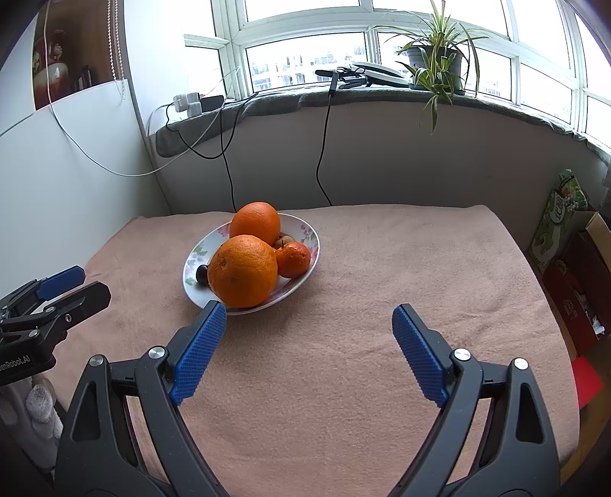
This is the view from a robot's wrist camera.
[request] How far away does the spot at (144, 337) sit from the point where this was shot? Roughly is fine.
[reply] 0.23 m
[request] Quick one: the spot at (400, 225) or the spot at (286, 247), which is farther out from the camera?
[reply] the spot at (400, 225)
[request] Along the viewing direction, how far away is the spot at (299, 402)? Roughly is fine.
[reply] 0.16 m
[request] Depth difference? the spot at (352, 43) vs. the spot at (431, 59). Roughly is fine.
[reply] 0.59 m
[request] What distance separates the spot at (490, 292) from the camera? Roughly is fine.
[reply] 0.21 m
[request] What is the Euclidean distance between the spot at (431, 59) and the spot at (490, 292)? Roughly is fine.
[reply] 0.36 m
